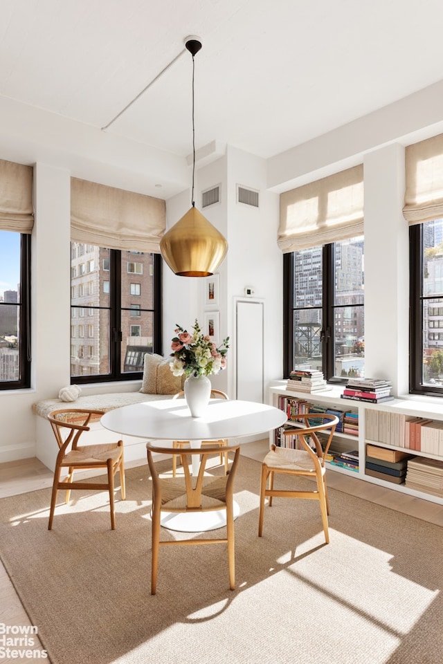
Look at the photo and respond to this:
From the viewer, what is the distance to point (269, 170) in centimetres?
493

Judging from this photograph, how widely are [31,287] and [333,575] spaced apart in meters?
3.79

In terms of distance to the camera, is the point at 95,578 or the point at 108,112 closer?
the point at 95,578

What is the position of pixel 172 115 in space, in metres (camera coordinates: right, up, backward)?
(-0.47, 2.08, -3.97)

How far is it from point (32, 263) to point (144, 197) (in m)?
1.66

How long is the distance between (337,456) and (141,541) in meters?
2.07

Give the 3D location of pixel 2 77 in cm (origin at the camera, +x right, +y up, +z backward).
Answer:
(-178, 207, -336)

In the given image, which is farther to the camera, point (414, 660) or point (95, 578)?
point (95, 578)

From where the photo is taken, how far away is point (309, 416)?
10.2 feet

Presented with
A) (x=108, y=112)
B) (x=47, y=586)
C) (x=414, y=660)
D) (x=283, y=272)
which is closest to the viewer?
(x=414, y=660)

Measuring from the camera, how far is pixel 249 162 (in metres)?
4.78

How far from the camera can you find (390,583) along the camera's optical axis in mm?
2156

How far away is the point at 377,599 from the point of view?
203 centimetres

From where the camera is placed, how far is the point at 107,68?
3246 millimetres

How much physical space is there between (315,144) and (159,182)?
70.7 inches

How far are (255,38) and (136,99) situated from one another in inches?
50.6

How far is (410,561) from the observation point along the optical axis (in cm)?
237

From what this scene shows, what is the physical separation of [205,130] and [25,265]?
2350 millimetres

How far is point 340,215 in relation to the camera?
4.39m

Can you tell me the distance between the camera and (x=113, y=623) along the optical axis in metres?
1.86

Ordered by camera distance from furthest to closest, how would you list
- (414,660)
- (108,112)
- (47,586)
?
(108,112)
(47,586)
(414,660)

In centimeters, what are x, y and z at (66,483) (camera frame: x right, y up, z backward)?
(-102, -99, -271)

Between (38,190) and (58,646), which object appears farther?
(38,190)
